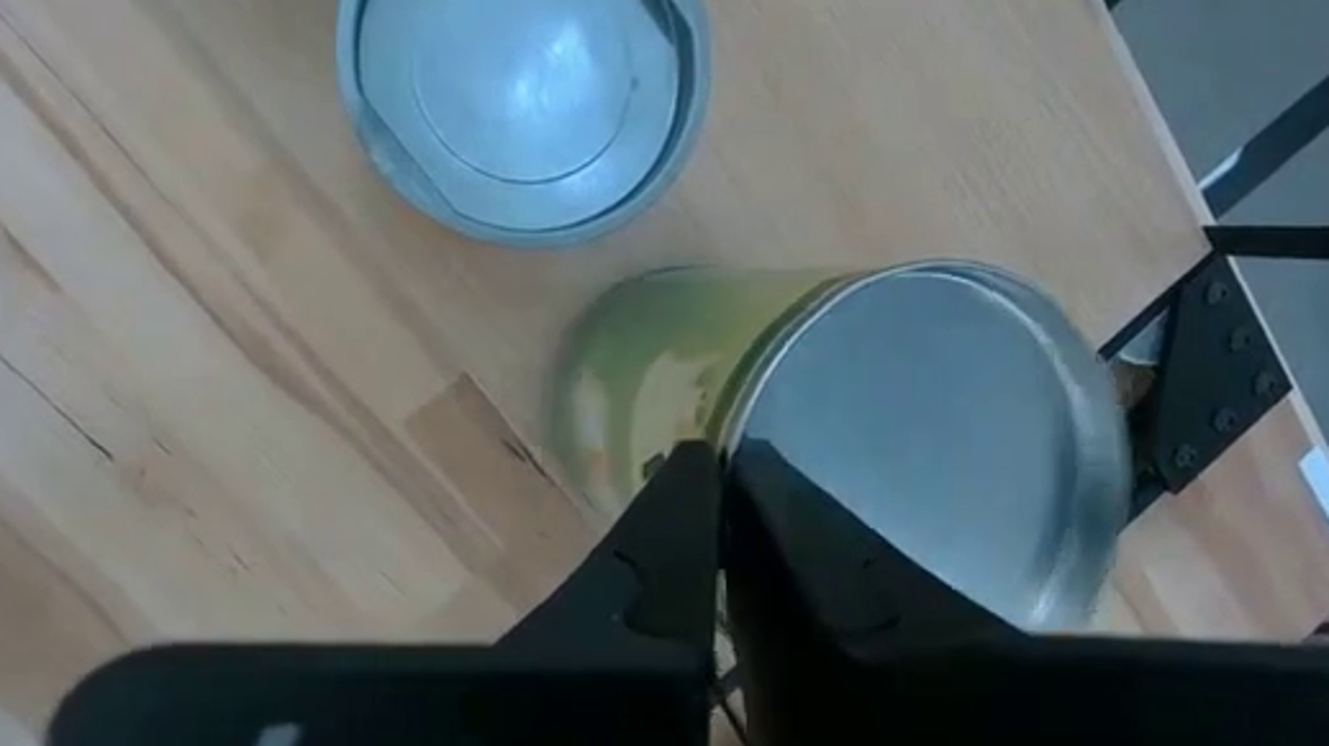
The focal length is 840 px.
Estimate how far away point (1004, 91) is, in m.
0.221
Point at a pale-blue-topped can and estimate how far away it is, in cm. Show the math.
Location: (519, 52)
Endpoints: (337, 60), (709, 60)
Apparent size = 709 - 337 = 372 px
Actual size: about 6.2 cm
Depth = focal length * actual size / apparent size = 840 * 6.2 / 372 = 14.0 cm
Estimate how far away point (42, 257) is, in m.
0.212
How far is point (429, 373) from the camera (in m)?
0.237
